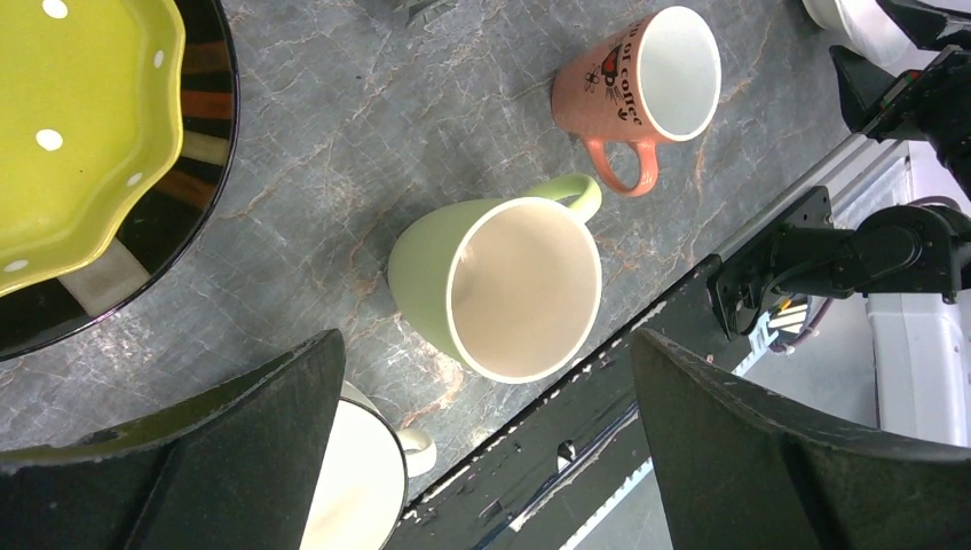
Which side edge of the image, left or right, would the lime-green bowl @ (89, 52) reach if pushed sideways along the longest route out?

right

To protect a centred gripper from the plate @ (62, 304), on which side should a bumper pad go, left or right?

left

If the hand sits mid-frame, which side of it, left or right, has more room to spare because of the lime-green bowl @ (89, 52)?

right

